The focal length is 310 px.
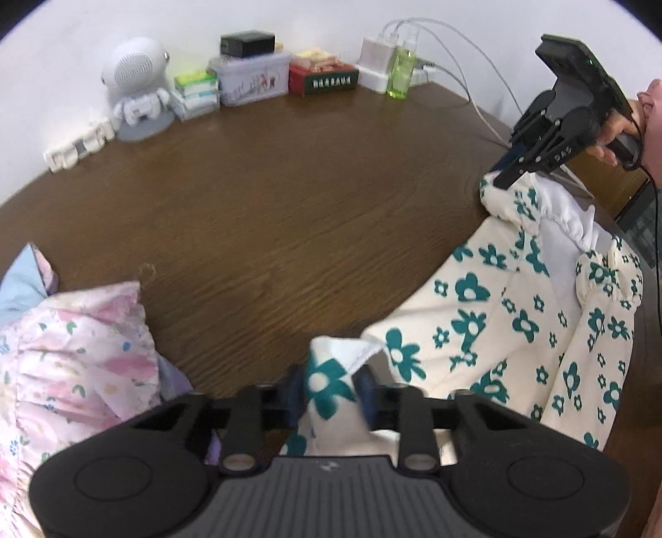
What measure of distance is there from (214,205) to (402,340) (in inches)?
6.78

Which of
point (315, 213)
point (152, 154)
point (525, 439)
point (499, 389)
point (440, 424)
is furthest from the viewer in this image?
point (152, 154)

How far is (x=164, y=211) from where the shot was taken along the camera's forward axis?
216mm

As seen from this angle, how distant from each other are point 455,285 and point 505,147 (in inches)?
12.81

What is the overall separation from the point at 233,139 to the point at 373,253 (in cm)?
19.9

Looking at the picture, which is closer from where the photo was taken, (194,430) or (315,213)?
(194,430)

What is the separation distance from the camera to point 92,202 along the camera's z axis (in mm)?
215

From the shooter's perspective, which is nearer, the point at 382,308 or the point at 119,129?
the point at 382,308

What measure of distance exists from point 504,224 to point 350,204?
5.55 inches

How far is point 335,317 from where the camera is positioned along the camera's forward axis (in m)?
0.183

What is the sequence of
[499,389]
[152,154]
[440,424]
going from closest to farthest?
[440,424]
[499,389]
[152,154]

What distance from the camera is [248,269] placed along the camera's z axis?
0.638 ft

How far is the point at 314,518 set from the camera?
0.044 meters

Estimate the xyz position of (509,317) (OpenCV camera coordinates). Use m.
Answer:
(0.125, 0.013, 0.191)

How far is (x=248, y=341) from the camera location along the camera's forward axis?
16.8 cm

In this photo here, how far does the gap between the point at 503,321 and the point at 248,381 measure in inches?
6.59

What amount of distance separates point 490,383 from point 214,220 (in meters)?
0.221

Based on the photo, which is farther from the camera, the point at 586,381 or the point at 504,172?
the point at 504,172

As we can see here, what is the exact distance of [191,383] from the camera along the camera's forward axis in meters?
0.149

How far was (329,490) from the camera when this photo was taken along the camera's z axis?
52mm

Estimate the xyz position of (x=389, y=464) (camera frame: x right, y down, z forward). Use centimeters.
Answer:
(1.3, 3.6, 6.0)

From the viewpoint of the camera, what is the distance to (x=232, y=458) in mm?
61

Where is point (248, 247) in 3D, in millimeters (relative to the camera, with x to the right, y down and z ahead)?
(-57, -35, 204)
